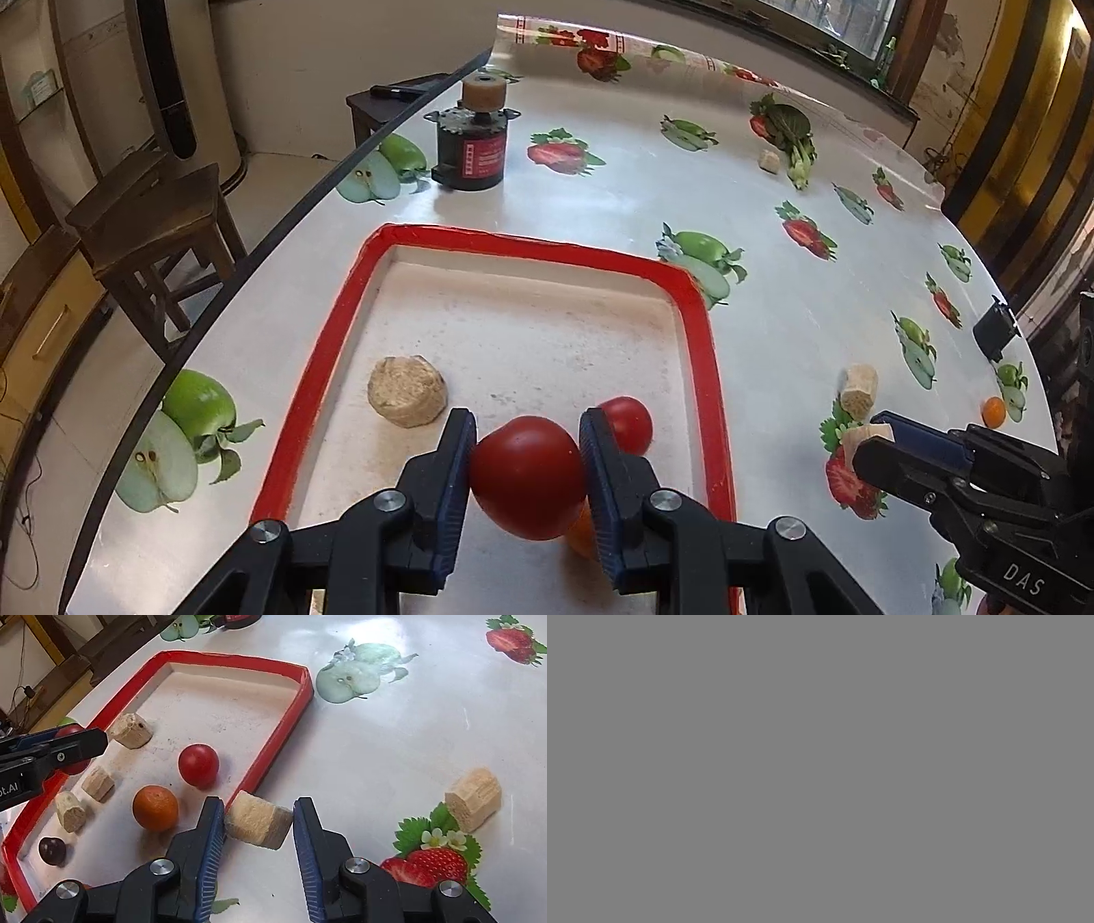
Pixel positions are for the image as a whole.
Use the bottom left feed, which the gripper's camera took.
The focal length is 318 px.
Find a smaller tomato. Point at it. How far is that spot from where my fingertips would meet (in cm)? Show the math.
Where the fingertips would meet: pixel (258, 812), depth ~ 12.9 cm
Smaller tomato: pixel (199, 765), depth ~ 23.2 cm
Ahead = object depth - fingertip depth = 23.2 - 12.9 = 10.3 cm
Right of the fingertips ~ -4.3 cm
Down from the fingertips ~ -0.6 cm
Total distance = sqrt(ahead**2 + right**2 + down**2) = sqrt(10.3**2 + (-4.3)**2 + (-0.6)**2) = 11.2 cm
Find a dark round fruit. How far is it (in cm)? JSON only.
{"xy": [52, 850], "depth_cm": 22.4}
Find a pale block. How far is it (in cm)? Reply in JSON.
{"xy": [259, 826], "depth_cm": 11.2}
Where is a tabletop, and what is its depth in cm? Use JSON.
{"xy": [403, 731], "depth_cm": 22.2}
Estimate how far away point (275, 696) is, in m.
0.291
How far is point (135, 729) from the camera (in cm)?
29.3
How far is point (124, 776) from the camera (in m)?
0.284
